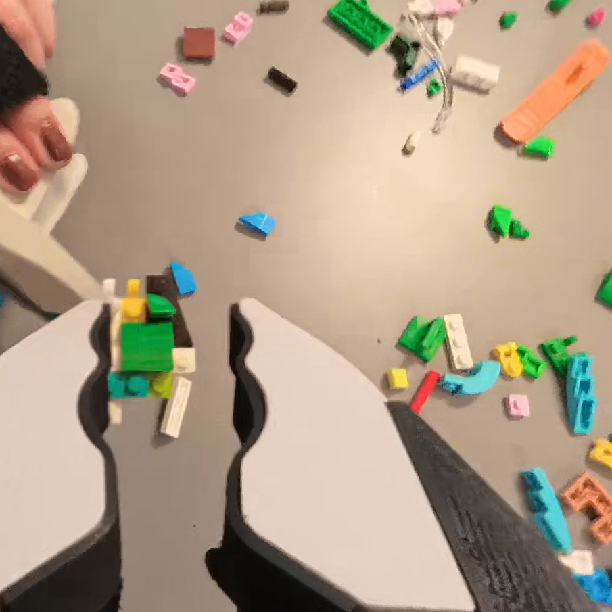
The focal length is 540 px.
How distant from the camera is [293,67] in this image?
0.963 ft

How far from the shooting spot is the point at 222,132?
26.9 cm

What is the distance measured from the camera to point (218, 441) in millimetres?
220

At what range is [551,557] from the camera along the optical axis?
2.96 inches

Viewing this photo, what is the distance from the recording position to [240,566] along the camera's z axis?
0.07 meters

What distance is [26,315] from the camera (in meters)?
0.21

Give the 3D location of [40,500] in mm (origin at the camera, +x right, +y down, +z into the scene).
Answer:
(-36, 26, 66)

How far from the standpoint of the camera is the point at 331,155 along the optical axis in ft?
0.93

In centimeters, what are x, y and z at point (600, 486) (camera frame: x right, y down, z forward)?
(11.5, 7.7, 25.8)

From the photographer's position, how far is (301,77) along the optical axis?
29.3cm

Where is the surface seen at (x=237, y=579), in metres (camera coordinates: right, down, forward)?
(-0.010, 0.038, 0.073)

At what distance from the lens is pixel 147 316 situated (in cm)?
16.9
